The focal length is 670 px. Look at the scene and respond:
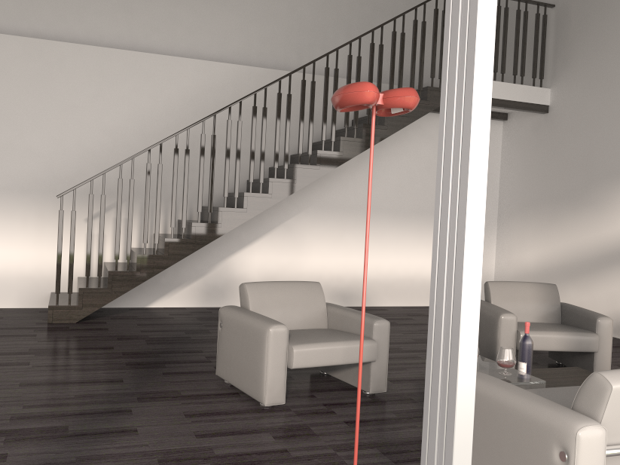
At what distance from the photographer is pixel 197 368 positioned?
203 inches

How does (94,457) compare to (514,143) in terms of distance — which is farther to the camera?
(514,143)

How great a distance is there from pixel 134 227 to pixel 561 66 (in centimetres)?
569

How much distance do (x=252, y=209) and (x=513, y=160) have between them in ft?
13.3

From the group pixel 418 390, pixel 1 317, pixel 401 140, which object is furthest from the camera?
pixel 401 140

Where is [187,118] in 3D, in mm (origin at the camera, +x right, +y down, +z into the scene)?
(-1475, -1369, 8057)

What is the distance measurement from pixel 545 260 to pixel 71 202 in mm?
5891

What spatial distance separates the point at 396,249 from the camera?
9084 mm

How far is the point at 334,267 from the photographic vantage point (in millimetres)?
8794

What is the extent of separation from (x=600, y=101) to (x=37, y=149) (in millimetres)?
6502

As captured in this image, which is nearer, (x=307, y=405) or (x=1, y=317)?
(x=307, y=405)

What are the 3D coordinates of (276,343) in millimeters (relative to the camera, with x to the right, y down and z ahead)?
(-210, 687, 4165)

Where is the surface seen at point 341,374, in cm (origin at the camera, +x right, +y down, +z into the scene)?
(23, 104, 487)

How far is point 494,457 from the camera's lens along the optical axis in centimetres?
282

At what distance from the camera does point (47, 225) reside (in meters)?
7.60

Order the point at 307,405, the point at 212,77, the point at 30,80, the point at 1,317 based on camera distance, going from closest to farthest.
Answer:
the point at 307,405, the point at 1,317, the point at 30,80, the point at 212,77

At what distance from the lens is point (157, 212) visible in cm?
703

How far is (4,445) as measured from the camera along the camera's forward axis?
343cm

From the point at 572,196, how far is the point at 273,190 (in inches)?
146

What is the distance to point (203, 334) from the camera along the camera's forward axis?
6.54 meters

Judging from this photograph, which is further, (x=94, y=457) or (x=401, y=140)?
(x=401, y=140)

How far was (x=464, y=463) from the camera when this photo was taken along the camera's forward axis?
166cm

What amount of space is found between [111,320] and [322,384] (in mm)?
3070
